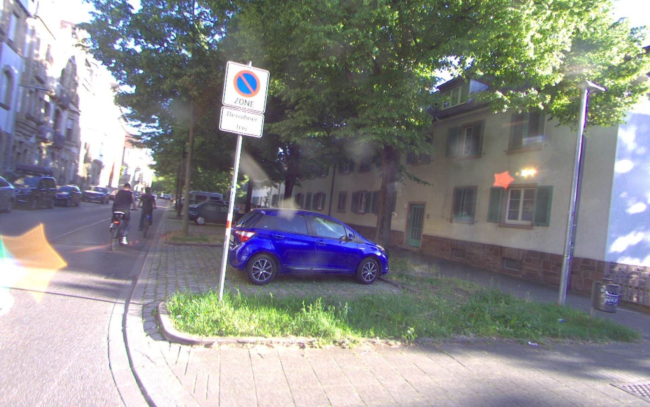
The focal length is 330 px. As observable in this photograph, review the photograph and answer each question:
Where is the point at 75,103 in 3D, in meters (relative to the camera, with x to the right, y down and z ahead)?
(-25.82, -10.77, 34.35)

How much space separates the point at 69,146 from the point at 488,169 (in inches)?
1473

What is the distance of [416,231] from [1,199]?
59.1 ft

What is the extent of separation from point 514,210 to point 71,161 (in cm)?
4165

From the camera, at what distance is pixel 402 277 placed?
345 inches

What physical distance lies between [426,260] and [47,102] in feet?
104

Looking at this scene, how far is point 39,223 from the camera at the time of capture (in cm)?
1341

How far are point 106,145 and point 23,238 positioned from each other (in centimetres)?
4834

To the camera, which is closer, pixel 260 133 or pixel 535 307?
pixel 260 133

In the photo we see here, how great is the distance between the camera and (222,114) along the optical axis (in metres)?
4.65

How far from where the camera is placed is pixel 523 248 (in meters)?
12.1

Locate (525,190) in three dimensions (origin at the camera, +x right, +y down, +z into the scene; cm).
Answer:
(741, -80, 1245)

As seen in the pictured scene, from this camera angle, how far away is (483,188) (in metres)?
14.0

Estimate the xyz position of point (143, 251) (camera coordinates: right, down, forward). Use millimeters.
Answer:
(-5427, 1099, 9875)

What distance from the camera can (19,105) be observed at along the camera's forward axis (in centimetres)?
2218

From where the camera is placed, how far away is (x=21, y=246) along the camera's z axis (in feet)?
26.4

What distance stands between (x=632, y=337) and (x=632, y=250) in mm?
6485

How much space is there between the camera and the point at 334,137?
8626 mm

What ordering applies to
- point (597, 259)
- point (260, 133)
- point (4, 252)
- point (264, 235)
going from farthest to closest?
point (597, 259) → point (4, 252) → point (264, 235) → point (260, 133)

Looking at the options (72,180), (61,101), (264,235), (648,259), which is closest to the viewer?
(264,235)

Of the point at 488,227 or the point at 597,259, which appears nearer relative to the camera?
the point at 597,259

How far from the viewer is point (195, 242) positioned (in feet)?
39.6

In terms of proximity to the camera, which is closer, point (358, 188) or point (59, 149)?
point (358, 188)
